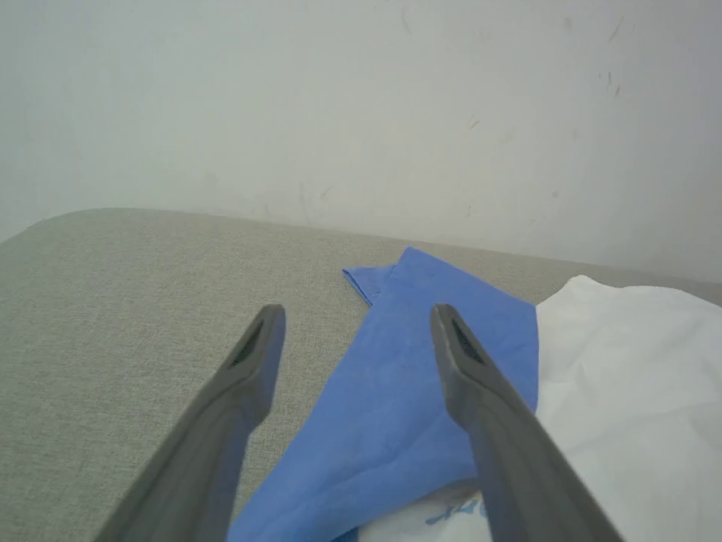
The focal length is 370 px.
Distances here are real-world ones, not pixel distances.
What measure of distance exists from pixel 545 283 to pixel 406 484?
0.282m

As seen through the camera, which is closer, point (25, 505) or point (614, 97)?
point (25, 505)

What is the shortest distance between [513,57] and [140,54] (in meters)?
0.496

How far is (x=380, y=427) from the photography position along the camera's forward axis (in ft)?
0.640

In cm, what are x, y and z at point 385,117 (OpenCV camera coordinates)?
(3.4, -21.6, 51.8)

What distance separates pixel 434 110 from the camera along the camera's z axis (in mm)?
509

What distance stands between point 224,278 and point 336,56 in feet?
1.113

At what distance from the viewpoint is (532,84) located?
0.484m

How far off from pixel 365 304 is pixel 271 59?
14.82 inches

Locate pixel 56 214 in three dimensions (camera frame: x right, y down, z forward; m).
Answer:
(-0.518, -0.096, 0.625)

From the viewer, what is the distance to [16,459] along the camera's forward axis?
0.182 metres

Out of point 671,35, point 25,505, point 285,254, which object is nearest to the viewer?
point 25,505

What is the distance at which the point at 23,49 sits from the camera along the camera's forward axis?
48.5cm

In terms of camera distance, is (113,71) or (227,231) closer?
(227,231)

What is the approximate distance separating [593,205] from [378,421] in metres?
0.554

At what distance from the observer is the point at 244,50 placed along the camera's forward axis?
479mm

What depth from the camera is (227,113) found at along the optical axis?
52.5 cm

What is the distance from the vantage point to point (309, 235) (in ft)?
1.398

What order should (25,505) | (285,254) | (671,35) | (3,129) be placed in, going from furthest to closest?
(3,129), (671,35), (285,254), (25,505)

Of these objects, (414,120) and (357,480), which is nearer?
(357,480)

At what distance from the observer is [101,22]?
0.466 metres

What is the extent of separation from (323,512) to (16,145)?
2.365 feet

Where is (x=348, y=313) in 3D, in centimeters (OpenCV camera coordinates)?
(-1.0, 3.4, 29.4)
